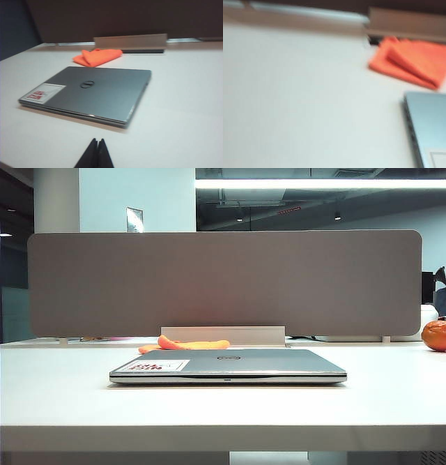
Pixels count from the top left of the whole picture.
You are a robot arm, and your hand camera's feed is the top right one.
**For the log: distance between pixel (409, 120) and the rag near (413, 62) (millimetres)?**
Roughly 173 millimeters in a straight line.

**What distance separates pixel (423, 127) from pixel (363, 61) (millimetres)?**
~231 millimeters

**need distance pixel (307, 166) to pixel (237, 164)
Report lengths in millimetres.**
I get 87 millimeters.

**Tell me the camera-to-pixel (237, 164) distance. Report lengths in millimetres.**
Roughly 343 millimeters.

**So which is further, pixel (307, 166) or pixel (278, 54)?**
It's pixel (278, 54).

